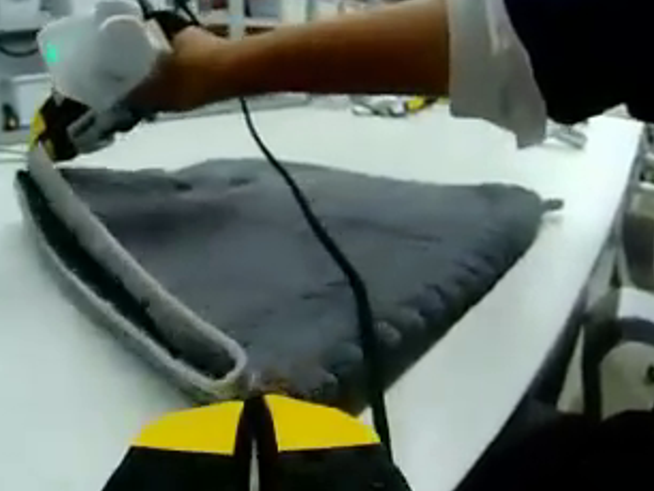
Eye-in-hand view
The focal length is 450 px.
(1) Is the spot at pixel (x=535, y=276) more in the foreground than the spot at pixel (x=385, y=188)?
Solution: yes
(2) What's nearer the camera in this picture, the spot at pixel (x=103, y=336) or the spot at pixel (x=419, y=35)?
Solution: spot at pixel (x=103, y=336)
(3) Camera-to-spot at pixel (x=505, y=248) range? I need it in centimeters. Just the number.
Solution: 28.7
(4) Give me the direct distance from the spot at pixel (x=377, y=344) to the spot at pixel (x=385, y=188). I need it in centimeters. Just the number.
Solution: 25.3
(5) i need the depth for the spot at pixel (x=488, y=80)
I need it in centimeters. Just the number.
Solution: 26.1
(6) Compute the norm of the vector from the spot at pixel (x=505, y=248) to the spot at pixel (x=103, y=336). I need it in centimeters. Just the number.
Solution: 24.7
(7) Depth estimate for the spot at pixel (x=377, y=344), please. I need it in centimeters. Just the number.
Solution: 18.4
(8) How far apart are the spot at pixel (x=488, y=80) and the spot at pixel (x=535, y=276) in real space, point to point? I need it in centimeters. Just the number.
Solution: 12.6
